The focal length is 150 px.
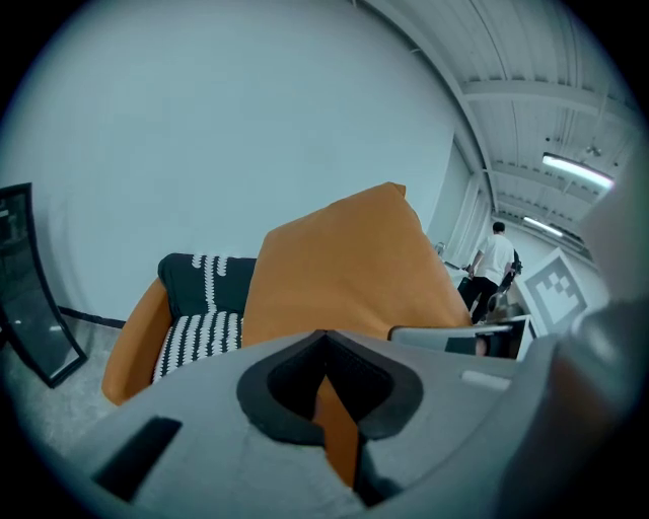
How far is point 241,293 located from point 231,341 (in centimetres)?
25.6

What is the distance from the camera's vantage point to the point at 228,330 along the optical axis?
649 millimetres

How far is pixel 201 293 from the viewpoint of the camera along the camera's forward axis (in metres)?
0.661

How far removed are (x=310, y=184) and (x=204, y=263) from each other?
713 mm

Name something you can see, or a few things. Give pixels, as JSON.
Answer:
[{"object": "pillow", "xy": [350, 275]}]

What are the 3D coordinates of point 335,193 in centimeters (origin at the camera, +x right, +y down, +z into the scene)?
(6.1, -39.7, 90.4)

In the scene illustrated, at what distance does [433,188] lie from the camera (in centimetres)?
134.7

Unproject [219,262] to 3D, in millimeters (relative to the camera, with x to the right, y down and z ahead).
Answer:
(-553, 26, 708)

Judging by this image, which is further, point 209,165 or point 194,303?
point 194,303

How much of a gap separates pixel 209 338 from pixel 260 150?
0.948 m

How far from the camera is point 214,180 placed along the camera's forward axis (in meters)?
0.593

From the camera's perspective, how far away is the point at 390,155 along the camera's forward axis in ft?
3.167

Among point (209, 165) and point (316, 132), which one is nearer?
point (209, 165)

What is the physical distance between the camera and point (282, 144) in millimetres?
663

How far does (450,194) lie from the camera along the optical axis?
180.7 centimetres

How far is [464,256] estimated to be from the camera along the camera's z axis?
278.4 centimetres

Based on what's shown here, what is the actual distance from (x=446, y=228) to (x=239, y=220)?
2818 mm

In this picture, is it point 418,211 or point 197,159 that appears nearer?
point 197,159
